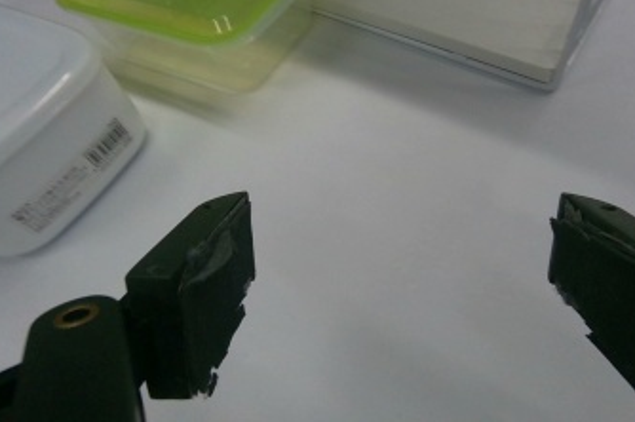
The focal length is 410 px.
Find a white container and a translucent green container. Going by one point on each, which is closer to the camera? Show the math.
White container: at (54, 132), depth ≈ 19.2 cm
Translucent green container: at (200, 25), depth ≈ 22.8 cm
Depths: 19.2 < 22.8
Answer: white container
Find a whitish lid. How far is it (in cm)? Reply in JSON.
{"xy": [33, 63], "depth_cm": 19.8}
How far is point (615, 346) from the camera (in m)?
0.077
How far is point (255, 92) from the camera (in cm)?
26.5
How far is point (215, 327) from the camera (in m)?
0.075
